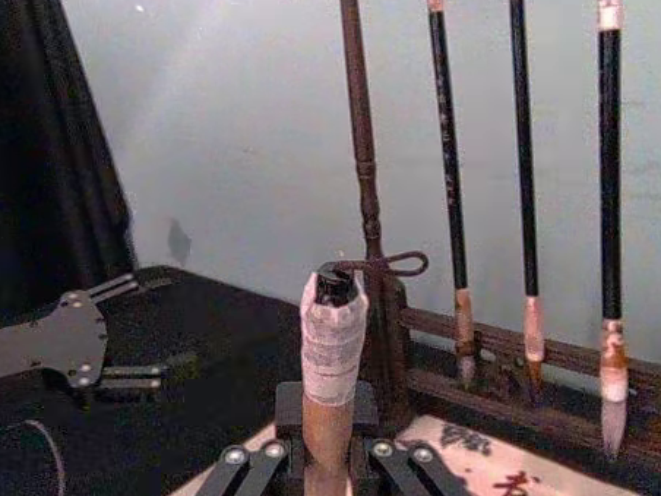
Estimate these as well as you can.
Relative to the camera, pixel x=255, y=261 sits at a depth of 72.6 cm.
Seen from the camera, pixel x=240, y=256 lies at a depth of 74.5 cm.
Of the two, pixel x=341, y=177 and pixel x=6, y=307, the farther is pixel x=6, y=307.
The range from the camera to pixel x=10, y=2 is 80.4 cm.
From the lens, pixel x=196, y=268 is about 83.9 cm away.
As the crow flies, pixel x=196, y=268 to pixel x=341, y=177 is 35.4 cm.
